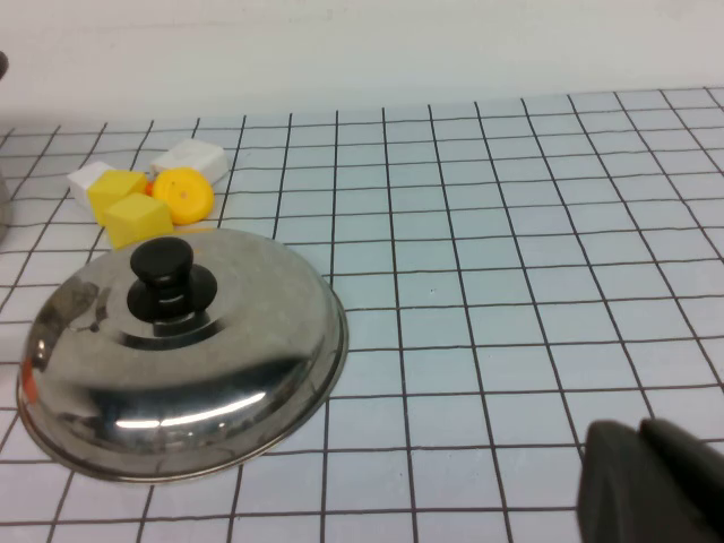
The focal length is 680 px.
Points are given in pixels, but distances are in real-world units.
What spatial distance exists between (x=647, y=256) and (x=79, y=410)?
1.369 ft

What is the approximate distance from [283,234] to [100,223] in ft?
0.511

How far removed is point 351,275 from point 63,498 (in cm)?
24.4

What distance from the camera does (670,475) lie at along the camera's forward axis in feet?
0.310

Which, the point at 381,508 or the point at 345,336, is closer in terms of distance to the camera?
the point at 381,508

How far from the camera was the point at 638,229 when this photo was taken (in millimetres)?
559

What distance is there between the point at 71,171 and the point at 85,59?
0.416 ft

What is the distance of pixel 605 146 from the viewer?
2.151ft

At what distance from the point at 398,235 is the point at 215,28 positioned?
302 millimetres

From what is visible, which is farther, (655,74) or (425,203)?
(655,74)

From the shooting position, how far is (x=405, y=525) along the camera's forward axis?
366mm

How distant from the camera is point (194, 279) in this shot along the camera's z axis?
0.437 metres

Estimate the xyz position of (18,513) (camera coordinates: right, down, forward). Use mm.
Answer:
(-187, 124, 379)

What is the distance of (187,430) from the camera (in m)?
0.392

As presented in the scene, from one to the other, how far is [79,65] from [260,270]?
37.4 centimetres

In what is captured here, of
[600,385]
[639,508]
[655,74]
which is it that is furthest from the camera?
[655,74]

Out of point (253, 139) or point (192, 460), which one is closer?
point (192, 460)

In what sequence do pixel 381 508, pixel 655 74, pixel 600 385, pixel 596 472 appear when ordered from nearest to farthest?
pixel 596 472
pixel 381 508
pixel 600 385
pixel 655 74

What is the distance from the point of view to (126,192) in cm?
55.9

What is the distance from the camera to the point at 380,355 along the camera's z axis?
45.9cm

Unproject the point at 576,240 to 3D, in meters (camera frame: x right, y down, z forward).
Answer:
(0.173, -0.037, 0.550)

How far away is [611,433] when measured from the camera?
10.8 centimetres

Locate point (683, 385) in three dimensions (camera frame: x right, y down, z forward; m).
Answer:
(0.204, 0.062, 0.436)
